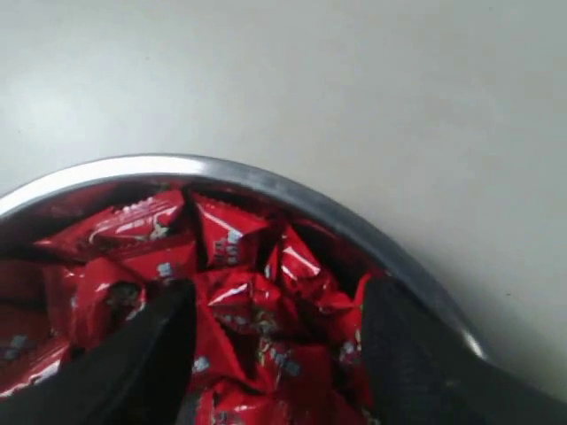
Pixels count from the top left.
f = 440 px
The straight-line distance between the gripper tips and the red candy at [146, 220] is 6cm.
